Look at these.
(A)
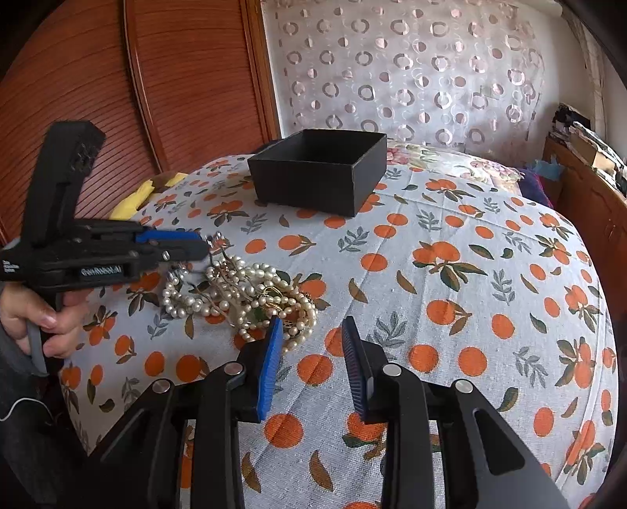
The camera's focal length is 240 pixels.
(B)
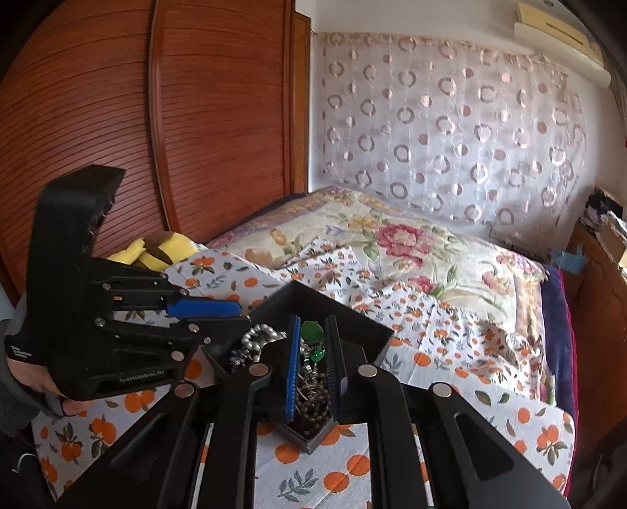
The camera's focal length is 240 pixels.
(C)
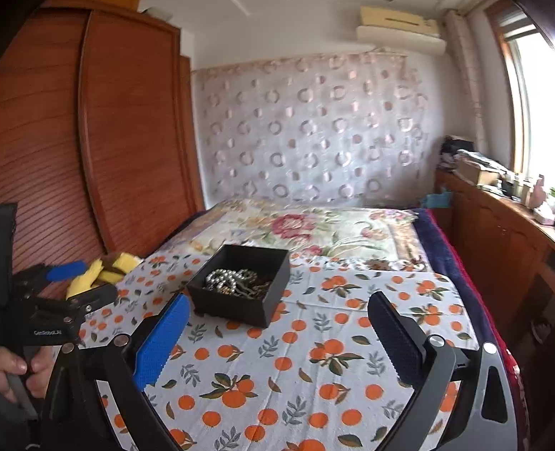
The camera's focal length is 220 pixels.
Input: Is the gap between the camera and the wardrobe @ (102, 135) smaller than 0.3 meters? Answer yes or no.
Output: No
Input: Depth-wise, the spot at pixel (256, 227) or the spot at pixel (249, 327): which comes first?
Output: spot at pixel (249, 327)
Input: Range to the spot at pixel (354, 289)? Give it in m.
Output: 0.344
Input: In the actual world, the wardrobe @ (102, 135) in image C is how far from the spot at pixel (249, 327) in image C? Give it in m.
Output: 1.010
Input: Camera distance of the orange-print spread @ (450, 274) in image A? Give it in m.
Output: 0.171
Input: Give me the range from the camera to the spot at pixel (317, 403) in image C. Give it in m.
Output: 0.176
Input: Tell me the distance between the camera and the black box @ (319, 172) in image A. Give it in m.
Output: 0.217
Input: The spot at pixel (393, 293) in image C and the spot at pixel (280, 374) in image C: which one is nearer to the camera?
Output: spot at pixel (280, 374) in image C
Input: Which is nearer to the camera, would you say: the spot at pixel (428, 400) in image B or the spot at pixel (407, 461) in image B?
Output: spot at pixel (407, 461) in image B
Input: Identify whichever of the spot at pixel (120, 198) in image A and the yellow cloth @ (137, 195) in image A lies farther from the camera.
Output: spot at pixel (120, 198) in image A
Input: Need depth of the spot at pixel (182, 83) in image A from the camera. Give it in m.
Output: 0.689
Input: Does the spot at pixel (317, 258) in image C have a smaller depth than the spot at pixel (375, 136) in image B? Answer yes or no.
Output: Yes
